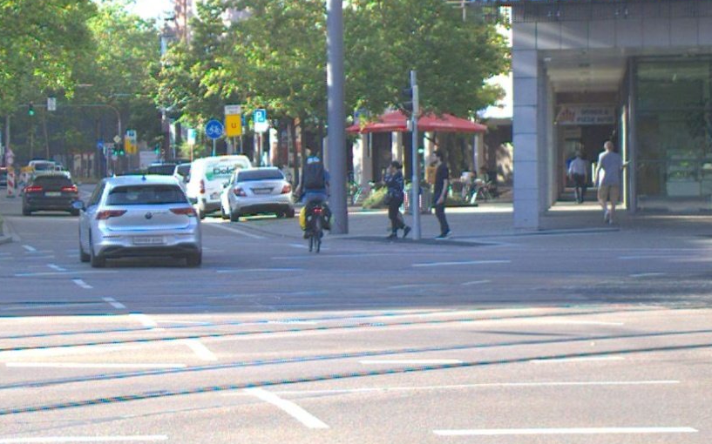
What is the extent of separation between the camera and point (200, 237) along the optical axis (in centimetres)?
4573

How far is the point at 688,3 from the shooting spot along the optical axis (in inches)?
2514

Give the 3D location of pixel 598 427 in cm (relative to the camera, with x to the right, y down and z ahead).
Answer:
(141, 120, 1758)

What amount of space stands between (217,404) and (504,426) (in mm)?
2608

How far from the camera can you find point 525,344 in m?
25.8

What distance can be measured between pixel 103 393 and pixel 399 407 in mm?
2578

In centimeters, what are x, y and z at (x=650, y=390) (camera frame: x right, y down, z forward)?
(196, 112, 2001)

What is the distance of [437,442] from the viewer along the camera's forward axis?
16695 millimetres

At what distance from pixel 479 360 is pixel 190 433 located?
6709 mm

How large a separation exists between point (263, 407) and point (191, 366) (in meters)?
4.02

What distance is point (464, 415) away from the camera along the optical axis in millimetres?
18277

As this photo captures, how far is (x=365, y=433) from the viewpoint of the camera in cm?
1710

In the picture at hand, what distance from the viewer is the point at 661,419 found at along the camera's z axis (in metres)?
17.9

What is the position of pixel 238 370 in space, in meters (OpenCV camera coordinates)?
(-0.89, 1.12, 22.56)

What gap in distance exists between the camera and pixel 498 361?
77.2 ft

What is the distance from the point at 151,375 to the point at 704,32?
140 ft

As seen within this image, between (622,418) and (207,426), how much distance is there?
2523 millimetres

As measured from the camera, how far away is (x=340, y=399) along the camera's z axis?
778 inches
